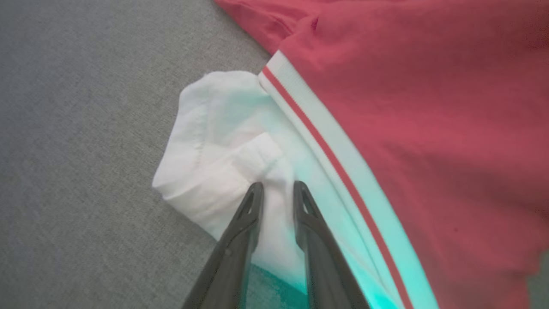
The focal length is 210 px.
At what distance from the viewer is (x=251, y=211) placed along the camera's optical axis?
3.23 inches

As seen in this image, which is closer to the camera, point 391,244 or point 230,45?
point 391,244

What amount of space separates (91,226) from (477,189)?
173 mm

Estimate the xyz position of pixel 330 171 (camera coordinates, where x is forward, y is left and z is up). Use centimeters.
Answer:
(9.5, -2.5, 0.0)

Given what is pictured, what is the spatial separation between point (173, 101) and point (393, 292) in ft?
0.479

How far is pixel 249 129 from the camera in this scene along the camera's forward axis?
0.351ft

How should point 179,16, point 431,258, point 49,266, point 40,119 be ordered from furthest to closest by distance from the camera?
point 179,16 > point 40,119 > point 49,266 > point 431,258

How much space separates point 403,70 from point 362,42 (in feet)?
0.070

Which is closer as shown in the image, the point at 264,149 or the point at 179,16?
the point at 264,149

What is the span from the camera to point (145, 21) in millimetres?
150

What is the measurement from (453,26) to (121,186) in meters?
0.167

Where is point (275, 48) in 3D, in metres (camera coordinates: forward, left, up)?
(0.126, 0.000, 0.074)

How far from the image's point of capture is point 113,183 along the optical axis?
0.363 feet

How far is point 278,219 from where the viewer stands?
0.297ft

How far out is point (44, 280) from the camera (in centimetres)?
10.1

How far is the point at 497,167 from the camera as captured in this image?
72 millimetres

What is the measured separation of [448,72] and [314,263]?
0.309 feet

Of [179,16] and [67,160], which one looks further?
[179,16]

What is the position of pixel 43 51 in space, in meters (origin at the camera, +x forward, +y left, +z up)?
(0.146, 0.172, 0.090)

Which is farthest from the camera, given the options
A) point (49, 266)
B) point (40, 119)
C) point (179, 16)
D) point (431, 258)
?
point (179, 16)

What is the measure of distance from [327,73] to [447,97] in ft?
0.170

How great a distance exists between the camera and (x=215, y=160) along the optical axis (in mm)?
103

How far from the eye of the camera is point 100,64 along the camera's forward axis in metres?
0.137
